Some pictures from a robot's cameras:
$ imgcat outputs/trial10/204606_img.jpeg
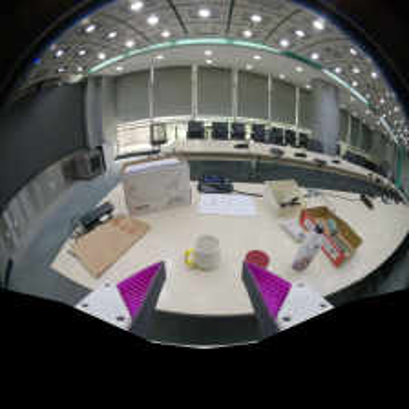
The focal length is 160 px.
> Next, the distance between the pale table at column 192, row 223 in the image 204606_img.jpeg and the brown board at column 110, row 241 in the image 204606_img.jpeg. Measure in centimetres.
Close to 36.4 centimeters.
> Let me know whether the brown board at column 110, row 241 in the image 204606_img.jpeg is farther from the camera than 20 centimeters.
Yes.
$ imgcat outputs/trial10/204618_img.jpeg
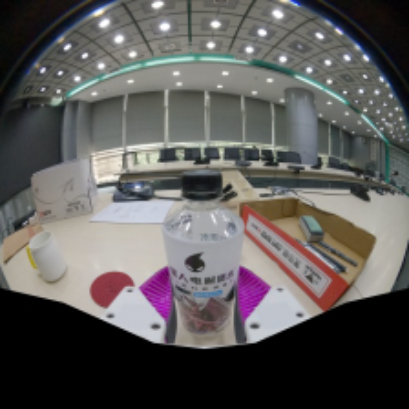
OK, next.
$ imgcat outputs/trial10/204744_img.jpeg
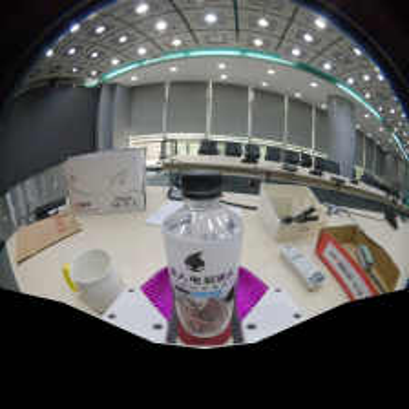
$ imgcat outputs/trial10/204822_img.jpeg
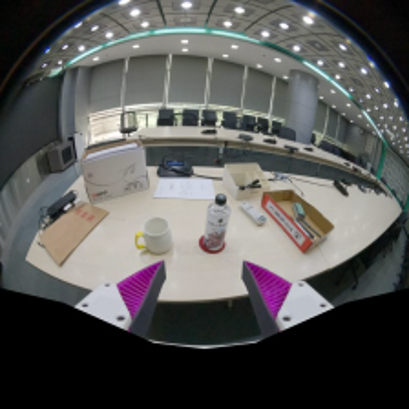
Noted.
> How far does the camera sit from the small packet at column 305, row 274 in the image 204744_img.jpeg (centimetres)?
The camera is 25.0 centimeters from the small packet at column 305, row 274 in the image 204744_img.jpeg.
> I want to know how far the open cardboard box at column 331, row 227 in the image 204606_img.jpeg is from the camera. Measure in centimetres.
59.1 centimeters from the camera.
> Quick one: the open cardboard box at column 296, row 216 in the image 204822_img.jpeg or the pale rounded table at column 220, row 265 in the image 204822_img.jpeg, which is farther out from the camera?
Looks like the open cardboard box.
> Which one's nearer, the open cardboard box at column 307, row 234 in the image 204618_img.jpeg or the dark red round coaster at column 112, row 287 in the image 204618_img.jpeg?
Going with the dark red round coaster.
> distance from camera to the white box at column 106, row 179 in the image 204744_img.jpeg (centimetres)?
The camera is 45.2 centimeters from the white box at column 106, row 179 in the image 204744_img.jpeg.
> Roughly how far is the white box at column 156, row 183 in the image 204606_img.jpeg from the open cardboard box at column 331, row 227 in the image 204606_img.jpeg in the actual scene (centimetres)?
Roughly 86.6 centimeters in a straight line.
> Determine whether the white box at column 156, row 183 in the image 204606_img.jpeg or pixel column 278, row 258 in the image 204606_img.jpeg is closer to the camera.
Pixel column 278, row 258 in the image 204606_img.jpeg, it seems.
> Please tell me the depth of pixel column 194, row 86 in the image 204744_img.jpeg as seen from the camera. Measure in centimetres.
Roughly 408.6 centimeters from the viewpoint.
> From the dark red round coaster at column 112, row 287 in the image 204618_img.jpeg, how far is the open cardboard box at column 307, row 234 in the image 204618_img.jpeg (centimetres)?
Straight line: 43.8 centimeters.
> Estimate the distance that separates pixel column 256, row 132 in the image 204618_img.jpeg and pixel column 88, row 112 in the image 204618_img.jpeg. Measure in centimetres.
Best guess: 604.2 centimeters.
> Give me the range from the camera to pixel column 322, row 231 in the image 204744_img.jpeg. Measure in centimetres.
32.9 centimeters.
